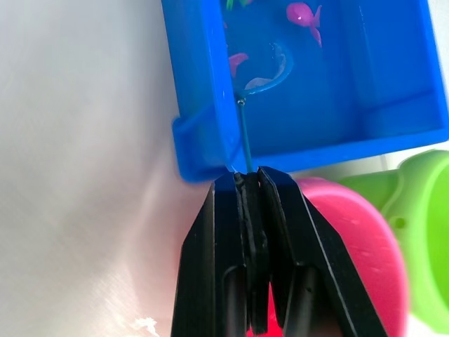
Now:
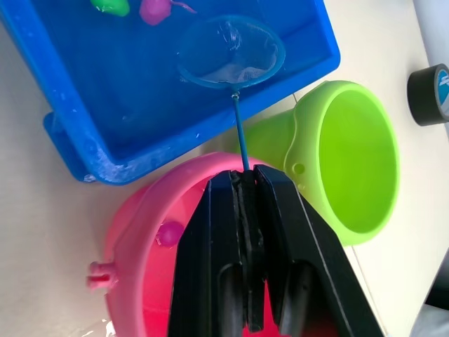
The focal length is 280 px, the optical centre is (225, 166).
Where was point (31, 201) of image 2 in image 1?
[129, 182]
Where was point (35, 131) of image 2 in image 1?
[152, 125]
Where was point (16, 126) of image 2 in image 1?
[140, 116]
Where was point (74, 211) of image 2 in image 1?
[159, 203]
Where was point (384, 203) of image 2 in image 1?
out of view
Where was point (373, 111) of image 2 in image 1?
out of view
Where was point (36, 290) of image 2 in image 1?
[106, 264]
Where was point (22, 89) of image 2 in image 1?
[154, 90]
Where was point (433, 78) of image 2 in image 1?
out of view
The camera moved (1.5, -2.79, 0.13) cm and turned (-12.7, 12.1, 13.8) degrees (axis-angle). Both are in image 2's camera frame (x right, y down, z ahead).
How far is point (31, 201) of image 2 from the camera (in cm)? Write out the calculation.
Same point in image 1: (129, 182)
Lens distortion: small
With the camera's turn undone = (129, 182) rotated by (12.7, -12.1, -13.8) degrees = (56, 151)
Parallax in y = 151 − 201 = -50 px
Pixels from centre = 151 − 166 = -15 px
Depth = (focal length × move down − pixels from centre × move ahead) / parallax = (280 × (-2.79) − (-15) × 0.13) / (-50) = (-781.2 − (-1.95)) / (-50) = -779.25 / (-50) = 15.6 cm
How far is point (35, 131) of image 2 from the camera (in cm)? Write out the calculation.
Same point in image 1: (152, 125)
Lens distortion: small
With the camera's turn undone = (152, 125) rotated by (12.7, -12.1, -13.8) degrees = (61, 82)
Parallax in y = 82 − 131 = -49 px
Pixels from centre = 82 − 166 = -84 px
Depth = (focal length × move down − pixels from centre × move ahead) / parallax = (280 × (-2.79) − (-84) × 0.13) / (-49) = (-781.2 − (-10.92)) / (-49) = -770.28 / (-49) = 15.7 cm
